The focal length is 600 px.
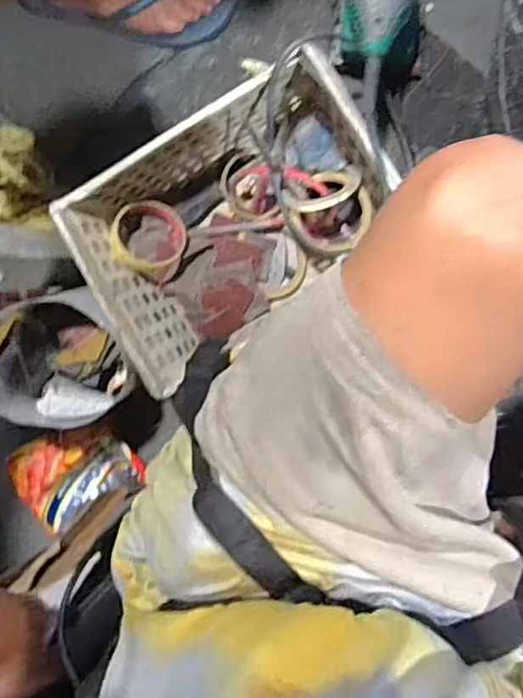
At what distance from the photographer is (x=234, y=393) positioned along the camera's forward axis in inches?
15.89

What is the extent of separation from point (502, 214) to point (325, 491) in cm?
18.0

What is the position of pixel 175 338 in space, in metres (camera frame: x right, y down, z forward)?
(-0.100, -0.021, 0.731)

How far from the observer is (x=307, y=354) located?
1.077 feet

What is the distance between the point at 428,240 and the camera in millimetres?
267

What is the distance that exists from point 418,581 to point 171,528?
0.512ft

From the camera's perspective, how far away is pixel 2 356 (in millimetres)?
697

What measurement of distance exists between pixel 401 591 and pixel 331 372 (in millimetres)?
159

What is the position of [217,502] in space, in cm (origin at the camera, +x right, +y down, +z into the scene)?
(-2.5, 8.7, 39.3)

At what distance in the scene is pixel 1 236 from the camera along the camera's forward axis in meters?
0.59

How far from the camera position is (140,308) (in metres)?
0.69

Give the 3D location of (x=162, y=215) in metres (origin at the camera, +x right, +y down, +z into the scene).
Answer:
(-0.118, -0.168, 0.720)

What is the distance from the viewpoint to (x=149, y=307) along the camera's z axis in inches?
28.25

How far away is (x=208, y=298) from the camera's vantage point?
2.420ft

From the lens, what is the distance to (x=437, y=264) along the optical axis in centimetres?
26.6
